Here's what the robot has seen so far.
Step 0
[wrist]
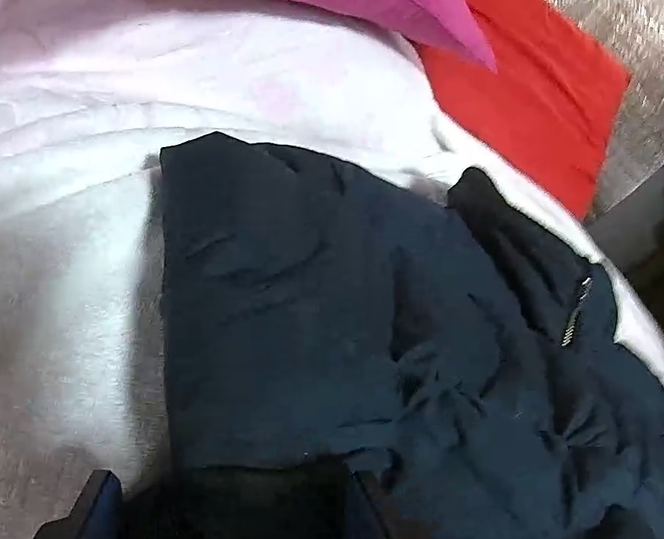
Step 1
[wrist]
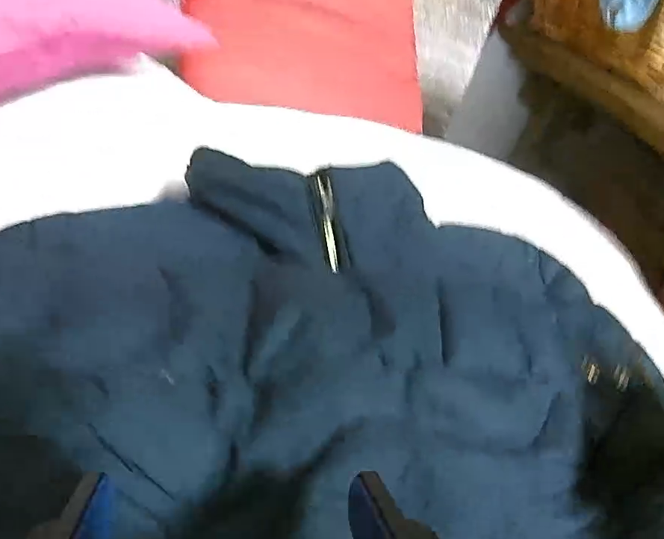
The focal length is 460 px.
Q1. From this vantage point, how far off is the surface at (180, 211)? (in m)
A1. 0.273 meters

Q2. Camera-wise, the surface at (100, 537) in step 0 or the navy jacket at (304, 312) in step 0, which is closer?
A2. the surface at (100, 537) in step 0

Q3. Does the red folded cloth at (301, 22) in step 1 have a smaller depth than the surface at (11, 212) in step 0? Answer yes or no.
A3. no

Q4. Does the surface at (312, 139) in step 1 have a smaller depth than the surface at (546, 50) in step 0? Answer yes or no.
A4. yes

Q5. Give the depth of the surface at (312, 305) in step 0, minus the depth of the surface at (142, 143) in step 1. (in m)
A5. -0.205 meters

